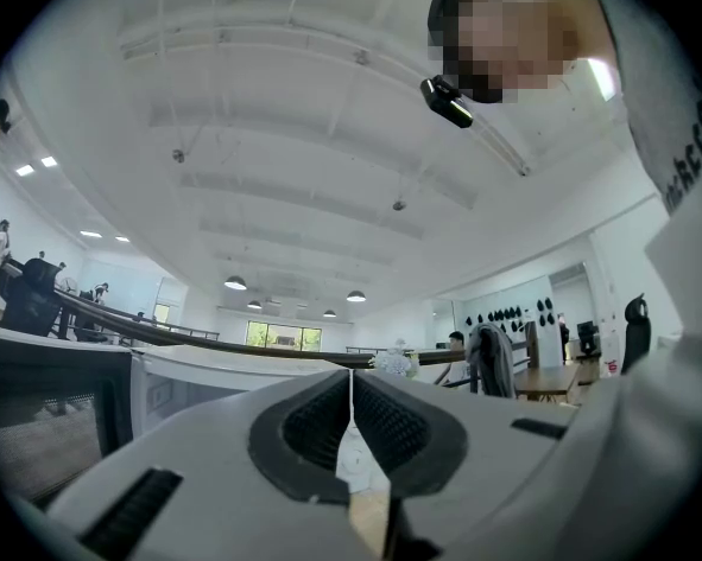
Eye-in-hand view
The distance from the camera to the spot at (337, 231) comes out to 406 centimeters.
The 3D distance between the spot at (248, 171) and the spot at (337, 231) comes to 224 centimeters.
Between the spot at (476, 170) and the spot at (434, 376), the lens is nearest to the spot at (476, 170).
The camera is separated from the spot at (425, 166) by 229 centimeters.
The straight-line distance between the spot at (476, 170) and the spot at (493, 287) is 277 centimeters.
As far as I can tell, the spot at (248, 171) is 254 centimeters from the camera.
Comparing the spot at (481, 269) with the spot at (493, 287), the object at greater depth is the spot at (493, 287).
